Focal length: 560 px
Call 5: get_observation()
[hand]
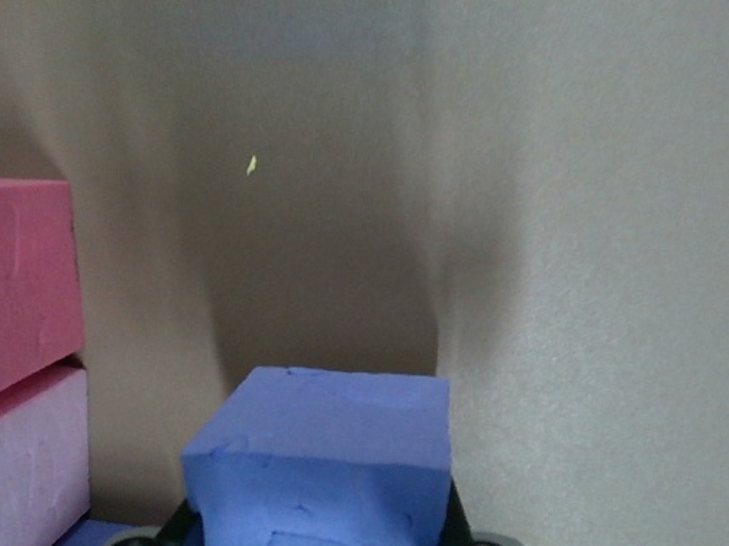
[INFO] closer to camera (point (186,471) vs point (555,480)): point (186,471)
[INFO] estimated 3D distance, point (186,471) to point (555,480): 0.13 meters
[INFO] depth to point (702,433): 0.18 meters
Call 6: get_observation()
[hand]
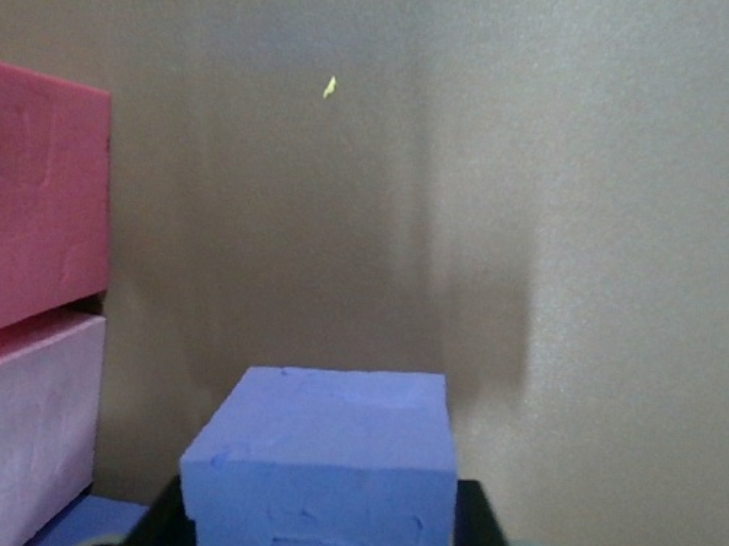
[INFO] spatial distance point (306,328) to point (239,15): 0.09 meters
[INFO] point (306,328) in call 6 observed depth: 0.17 meters
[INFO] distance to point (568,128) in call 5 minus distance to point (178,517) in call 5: 0.04 meters
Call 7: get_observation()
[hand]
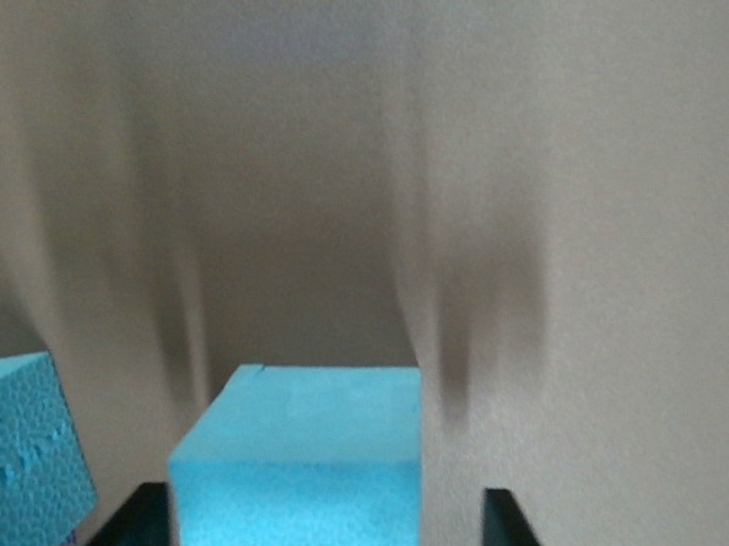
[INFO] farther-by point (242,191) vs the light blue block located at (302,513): 0.05 meters
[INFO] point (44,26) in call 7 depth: 0.17 meters
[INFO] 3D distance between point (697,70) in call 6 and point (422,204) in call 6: 0.08 meters
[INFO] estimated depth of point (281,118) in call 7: 0.17 meters
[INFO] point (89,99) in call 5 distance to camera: 0.18 meters
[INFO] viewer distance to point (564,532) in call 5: 0.19 meters
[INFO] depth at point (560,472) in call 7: 0.18 meters
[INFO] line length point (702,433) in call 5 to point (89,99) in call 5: 0.23 meters
